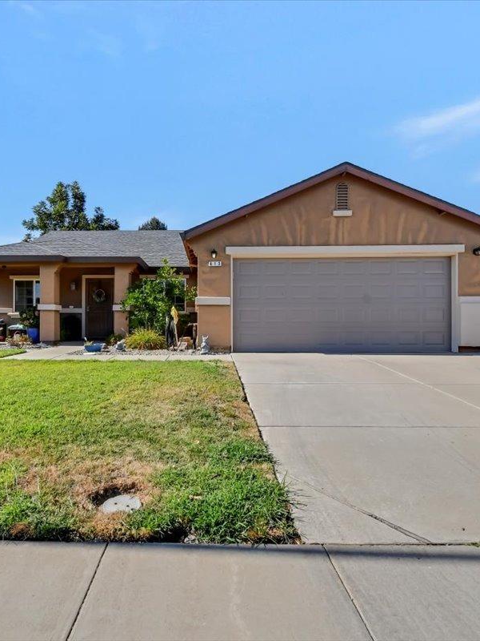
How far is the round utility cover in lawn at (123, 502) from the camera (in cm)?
356.6
